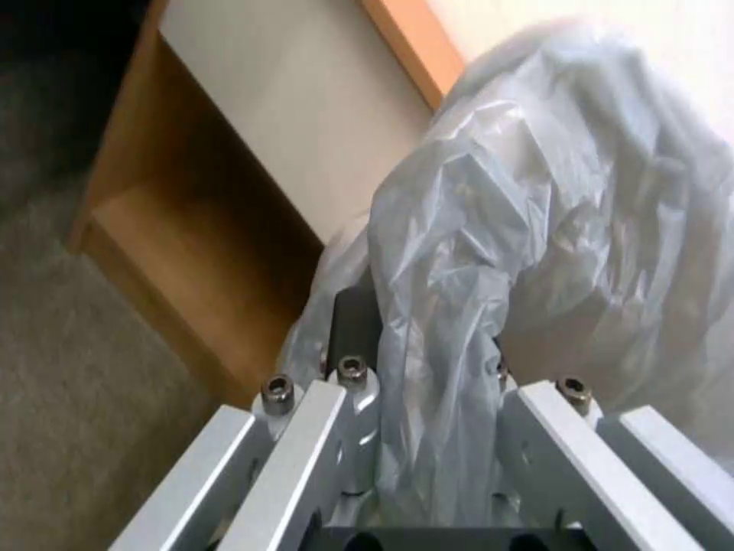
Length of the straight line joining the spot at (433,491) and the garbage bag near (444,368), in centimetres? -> It's about 2.3 centimetres.
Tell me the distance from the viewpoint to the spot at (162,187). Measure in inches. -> Estimated at 20.9 inches.
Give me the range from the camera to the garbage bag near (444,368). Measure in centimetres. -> Somewhere near 9.5 centimetres.
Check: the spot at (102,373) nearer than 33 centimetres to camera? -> No
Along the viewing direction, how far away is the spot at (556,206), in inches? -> It's about 4.4 inches away.
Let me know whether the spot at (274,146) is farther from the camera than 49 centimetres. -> No
